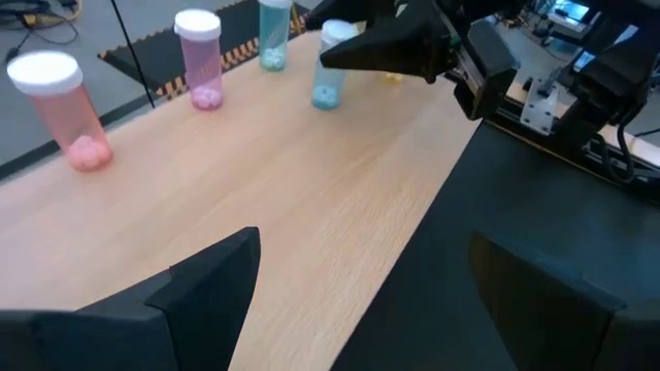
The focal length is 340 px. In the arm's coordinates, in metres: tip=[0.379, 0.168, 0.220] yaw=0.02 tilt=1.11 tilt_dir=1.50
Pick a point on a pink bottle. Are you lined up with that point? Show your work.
Pink bottle: at (44, 72)
Where the gripper would land, going straight down: (325, 328)
Gap right in the picture ≈ -0.142 m
Gap up in the picture ≈ 0.081 m
Picture right, in the arm's axes = (cos(yaw), sin(yaw)) = (cos(0.02), sin(0.02)) = (1.000, 0.020)
Picture up, in the arm's axes = (-sin(yaw), cos(yaw)) = (-0.020, 1.000)
Move = gap right * picture right + gap up * picture up = -0.142 * (1.000, 0.020) + 0.081 * (-0.020, 1.000) = (-0.144, 0.078) m
New position = tip + move = (0.379, 0.168) + (-0.144, 0.078) = (0.235, 0.246) m
Distance to move = sqrt((-0.144)^2 + 0.078^2) = 0.164 m
Lined up (within 0.02 m)? 0.164 >= 0.02, so no
